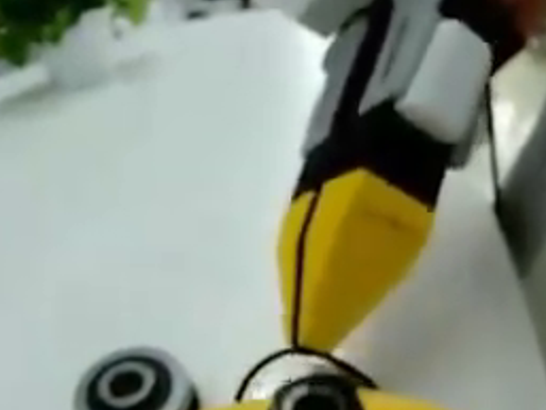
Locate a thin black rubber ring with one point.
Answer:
(296, 362)

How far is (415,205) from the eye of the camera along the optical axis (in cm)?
11.2

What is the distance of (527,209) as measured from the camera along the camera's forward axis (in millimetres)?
233

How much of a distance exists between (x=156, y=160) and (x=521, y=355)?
307 mm

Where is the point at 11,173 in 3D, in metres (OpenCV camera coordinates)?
(-0.260, -0.029, 0.393)

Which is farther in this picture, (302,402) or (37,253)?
(37,253)

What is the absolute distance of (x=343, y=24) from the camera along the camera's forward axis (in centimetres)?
17.4

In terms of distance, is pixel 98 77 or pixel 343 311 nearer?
pixel 343 311

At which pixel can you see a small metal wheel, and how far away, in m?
(313, 408), 0.126 m

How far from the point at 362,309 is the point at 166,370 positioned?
0.243 feet

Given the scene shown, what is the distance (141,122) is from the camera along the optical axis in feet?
1.563

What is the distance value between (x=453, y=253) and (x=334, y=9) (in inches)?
5.15

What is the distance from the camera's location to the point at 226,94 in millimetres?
529

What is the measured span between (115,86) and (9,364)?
1.904ft

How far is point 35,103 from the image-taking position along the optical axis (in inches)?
26.60

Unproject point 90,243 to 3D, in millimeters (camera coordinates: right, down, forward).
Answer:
(-113, 24, 262)

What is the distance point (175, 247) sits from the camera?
0.248 metres

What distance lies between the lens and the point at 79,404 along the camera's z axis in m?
0.132

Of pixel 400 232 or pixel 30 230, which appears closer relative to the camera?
pixel 400 232
